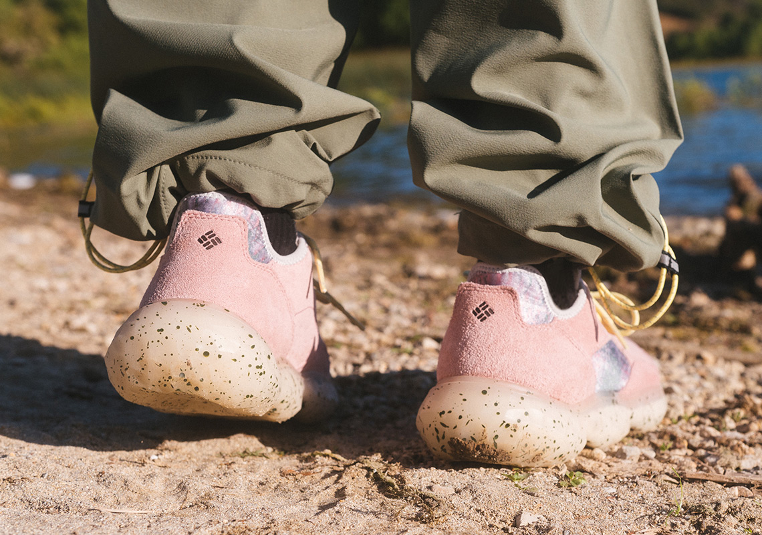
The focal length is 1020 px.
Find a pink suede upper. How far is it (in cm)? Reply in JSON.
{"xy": [533, 345], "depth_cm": 55.1}
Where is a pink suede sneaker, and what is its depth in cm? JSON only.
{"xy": [533, 376], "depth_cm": 54.6}
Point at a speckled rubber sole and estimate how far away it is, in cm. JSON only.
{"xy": [523, 422], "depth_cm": 52.6}
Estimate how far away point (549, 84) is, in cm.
52.7
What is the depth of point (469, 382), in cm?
53.9
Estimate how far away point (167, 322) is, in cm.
51.6
